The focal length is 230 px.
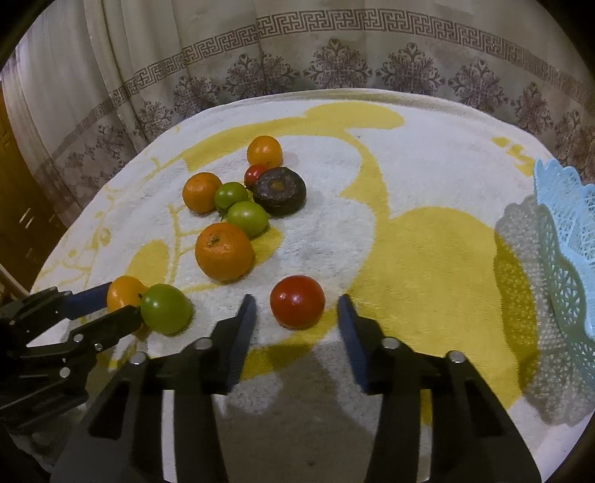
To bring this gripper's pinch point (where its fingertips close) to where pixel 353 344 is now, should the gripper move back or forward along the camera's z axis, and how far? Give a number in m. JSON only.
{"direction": "back", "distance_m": 0.041}

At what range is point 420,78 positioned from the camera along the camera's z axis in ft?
1.023

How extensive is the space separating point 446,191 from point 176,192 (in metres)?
0.275

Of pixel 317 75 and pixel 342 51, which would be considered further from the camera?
pixel 317 75

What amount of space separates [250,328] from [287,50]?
482 millimetres

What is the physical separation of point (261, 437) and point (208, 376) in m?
0.062

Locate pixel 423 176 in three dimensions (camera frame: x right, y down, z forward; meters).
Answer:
(0.120, -0.062, 0.182)

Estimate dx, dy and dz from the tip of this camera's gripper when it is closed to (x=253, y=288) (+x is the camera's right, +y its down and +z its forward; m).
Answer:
(-0.028, -0.007, 0.017)

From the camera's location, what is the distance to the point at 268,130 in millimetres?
280

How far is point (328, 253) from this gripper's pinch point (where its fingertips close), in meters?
0.044

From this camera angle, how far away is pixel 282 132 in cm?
27.1

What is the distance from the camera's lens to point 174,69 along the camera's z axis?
383 mm

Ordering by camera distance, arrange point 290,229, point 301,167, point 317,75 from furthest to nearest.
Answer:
point 317,75, point 301,167, point 290,229

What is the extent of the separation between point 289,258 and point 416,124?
259mm

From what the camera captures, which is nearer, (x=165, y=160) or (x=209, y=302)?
(x=209, y=302)

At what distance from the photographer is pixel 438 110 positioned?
0.266 m

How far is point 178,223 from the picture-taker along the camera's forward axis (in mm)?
199

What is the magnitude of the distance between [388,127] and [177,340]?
1.036 ft

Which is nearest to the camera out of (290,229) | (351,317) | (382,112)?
(351,317)

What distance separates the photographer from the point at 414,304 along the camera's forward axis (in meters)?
0.119

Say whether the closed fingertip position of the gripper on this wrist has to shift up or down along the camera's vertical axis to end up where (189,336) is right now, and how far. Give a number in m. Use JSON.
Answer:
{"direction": "down", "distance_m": 0.024}

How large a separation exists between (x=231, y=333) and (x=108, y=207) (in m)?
0.323

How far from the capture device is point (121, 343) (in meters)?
0.130

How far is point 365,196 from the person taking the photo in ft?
0.594

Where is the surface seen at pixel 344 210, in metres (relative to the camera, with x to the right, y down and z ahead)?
(0.039, -0.026, 0.175)

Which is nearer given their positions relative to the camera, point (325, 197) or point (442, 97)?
point (325, 197)

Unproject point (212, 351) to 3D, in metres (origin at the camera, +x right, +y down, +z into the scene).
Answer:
(-0.031, 0.040, 0.075)
